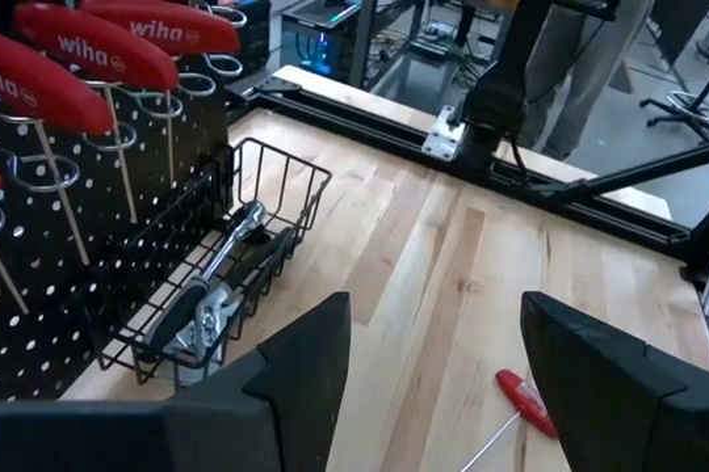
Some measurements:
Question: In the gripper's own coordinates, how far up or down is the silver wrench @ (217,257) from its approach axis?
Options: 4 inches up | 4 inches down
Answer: 4 inches down

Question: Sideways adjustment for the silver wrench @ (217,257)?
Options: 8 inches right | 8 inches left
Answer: 8 inches left

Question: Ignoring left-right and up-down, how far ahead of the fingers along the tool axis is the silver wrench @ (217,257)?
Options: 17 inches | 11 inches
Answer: 11 inches

